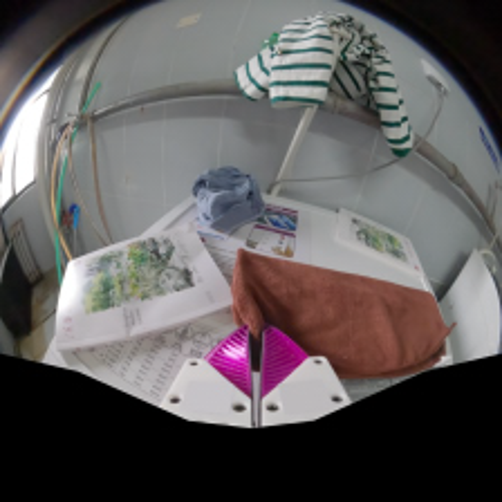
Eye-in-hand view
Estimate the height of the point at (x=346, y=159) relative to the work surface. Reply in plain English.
The point at (x=346, y=159) is 14.2cm above the work surface.
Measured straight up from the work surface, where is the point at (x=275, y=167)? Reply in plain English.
Relative to the work surface, the height of the point at (x=275, y=167) is 7.0cm.
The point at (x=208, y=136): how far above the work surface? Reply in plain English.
The point at (x=208, y=136) is 13.1cm above the work surface.
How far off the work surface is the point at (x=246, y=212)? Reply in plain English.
Relative to the work surface, the height of the point at (x=246, y=212) is 1.8cm.
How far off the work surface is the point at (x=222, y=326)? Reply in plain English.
Relative to the work surface, the height of the point at (x=222, y=326) is 0.0cm.
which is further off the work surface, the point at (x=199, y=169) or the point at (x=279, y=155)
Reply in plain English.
The one that's higher is the point at (x=279, y=155).
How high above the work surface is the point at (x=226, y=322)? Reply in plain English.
Measured up from the work surface, the point at (x=226, y=322) is at 0.0cm.
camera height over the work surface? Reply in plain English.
The lens's height over the work surface is 18.7cm.
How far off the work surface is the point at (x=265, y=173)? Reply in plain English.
Relative to the work surface, the height of the point at (x=265, y=173) is 4.8cm.
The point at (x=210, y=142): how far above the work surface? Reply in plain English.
Measured up from the work surface, the point at (x=210, y=142) is at 11.4cm.
